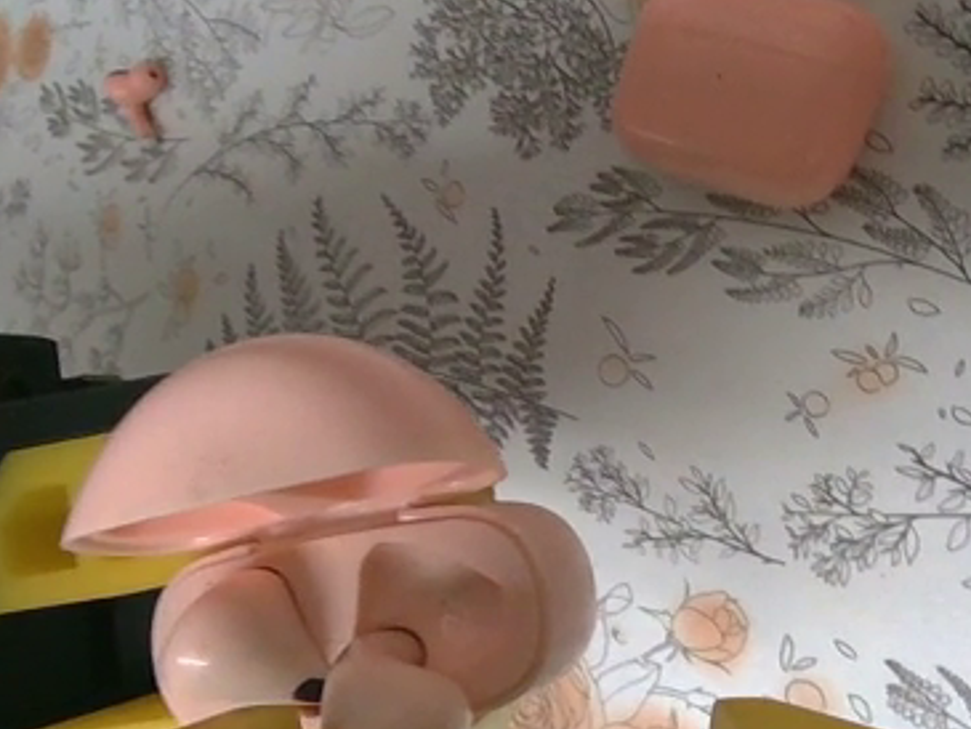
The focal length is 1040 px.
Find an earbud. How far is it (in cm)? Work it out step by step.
Location: (134, 86)
Edge pixels: (135, 65), (135, 134)
Span in the image = 134 - 65 = 69 px
True span: about 2.5 cm
Distance from the camera = focal length * true span / span in the image = 1040 * 2.5 / 69 = 37.7 cm
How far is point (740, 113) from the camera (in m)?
0.22
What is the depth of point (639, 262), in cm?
25.7
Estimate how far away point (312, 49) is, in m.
0.34
